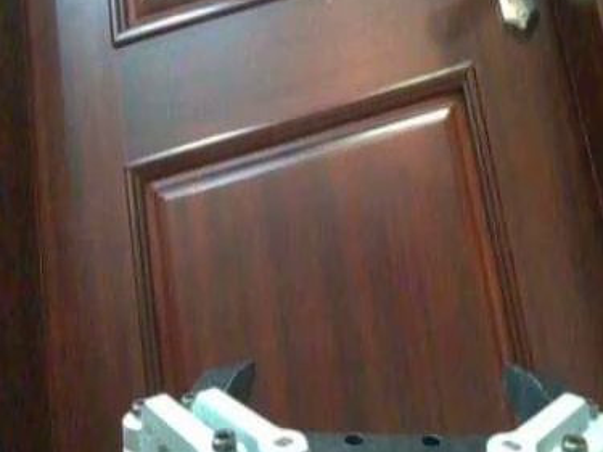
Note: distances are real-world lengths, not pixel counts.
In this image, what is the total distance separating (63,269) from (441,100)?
477 mm

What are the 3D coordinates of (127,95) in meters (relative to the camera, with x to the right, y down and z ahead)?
(-0.216, -0.123, 0.676)

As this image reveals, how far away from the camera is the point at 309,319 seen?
60.8 centimetres

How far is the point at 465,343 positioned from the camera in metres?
0.58

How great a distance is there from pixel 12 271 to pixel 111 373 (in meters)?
0.14

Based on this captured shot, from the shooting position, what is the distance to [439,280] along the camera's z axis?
0.59 meters

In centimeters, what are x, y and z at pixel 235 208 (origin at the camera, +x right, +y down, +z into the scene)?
(-7.7, -1.7, 63.6)

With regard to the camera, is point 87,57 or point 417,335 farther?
point 87,57

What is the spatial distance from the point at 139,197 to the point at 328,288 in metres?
0.25

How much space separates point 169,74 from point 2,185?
0.677 ft

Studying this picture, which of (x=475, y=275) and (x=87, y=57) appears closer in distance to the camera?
(x=475, y=275)

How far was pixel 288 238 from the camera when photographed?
0.62 m

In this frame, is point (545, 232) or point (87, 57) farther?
point (87, 57)

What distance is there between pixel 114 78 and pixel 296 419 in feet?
1.28

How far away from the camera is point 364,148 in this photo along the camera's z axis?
2.041 ft

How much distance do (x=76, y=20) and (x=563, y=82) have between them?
2.023ft

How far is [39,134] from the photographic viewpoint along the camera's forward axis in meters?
0.68

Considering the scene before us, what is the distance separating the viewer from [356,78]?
0.63m

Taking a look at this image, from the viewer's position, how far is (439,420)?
0.57 meters

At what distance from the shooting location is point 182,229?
25.30 inches

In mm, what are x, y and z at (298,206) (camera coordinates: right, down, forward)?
(-3, -18, 625)
